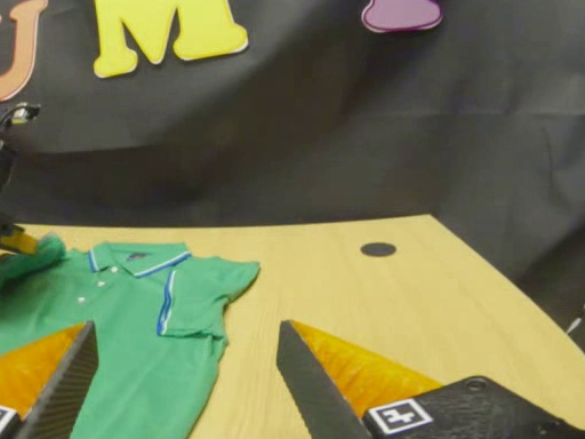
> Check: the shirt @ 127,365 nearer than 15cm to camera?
no
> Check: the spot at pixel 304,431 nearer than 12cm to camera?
no
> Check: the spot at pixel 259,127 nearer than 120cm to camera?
yes
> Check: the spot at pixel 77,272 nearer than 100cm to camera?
yes
